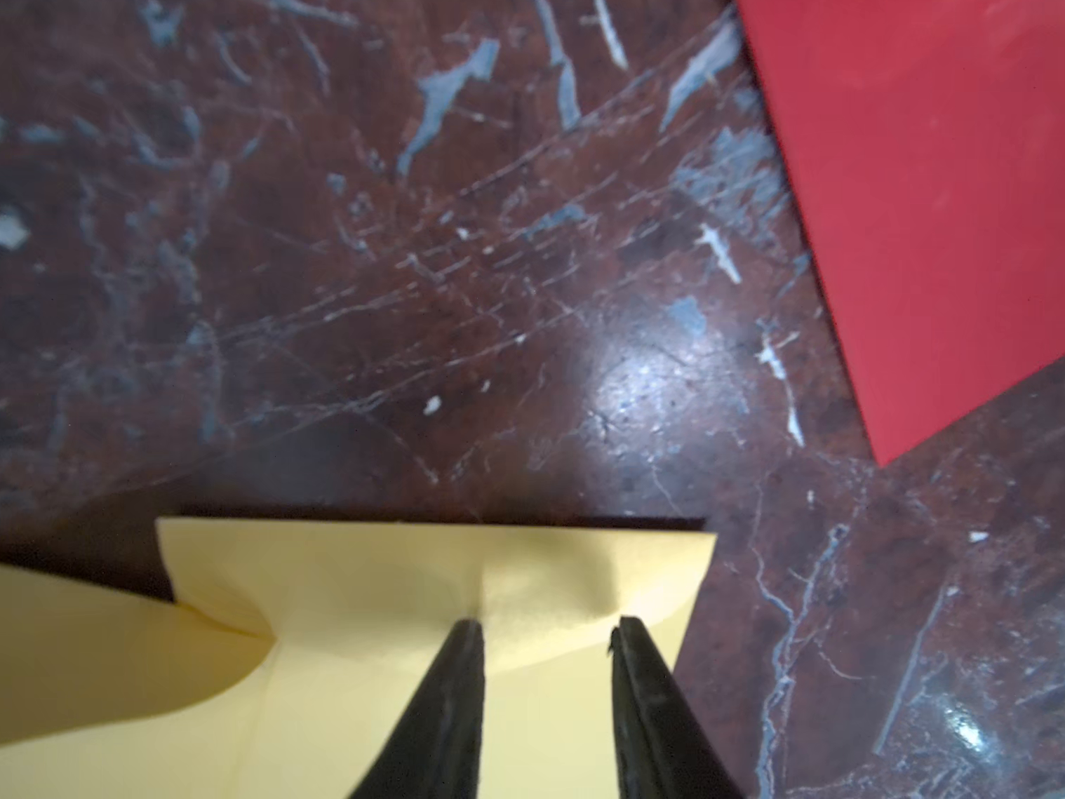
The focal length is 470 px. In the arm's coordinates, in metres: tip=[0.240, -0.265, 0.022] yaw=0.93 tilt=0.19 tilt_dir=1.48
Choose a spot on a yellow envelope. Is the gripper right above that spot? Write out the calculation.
Yellow envelope: at (52, 686)
Spot straight below the gripper: (541, 606)
Error right in the image ~ -0.076 m
Error up in the image ~ 0.015 m, after correcting for the viewing angle (in raw pixels, the point is below the landing spot)
Image right, in the arm's axes = (cos(yaw), sin(yaw)) = (cos(0.93), sin(0.93)) = (0.598, 0.802)
Image up, in the arm's axes = (-sin(yaw), cos(yaw)) = (-0.802, 0.598)
Move = error right * image right + error up * image up = -0.076 * (0.598, 0.802) + 0.015 * (-0.802, 0.598) = (-0.057, -0.052) m
New position = tip + move = (0.240, -0.265) + (-0.057, -0.052) = (0.183, -0.317) m
Length of the move = sqrt((-0.057)**2 + (-0.052)**2) = 0.077 m
Lined up (within 0.02 m)? 0.077 >= 0.02, so no
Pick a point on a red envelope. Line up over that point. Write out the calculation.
Red envelope: at (997, 102)
Spot straight below the gripper: (541, 606)
Error right in the image ~ 0.076 m
Error up in the image ~ 0.093 m
Image right, in the arm's axes = (cos(yaw), sin(yaw)) = (cos(0.93), sin(0.93)) = (0.598, 0.802)
Image up, in the arm's axes = (-sin(yaw), cos(yaw)) = (-0.802, 0.598)
Move = error right * image right + error up * image up = 0.076 * (0.598, 0.802) + 0.093 * (-0.802, 0.598) = (-0.029, 0.117) m
New position = tip + move = (0.240, -0.265) + (-0.029, 0.117) = (0.211, -0.148) m
Length of the move = sqrt((-0.029)**2 + 0.117**2) = 0.121 m
Lined up to begin with (within 0.02 m)? 0.121 >= 0.02, so no
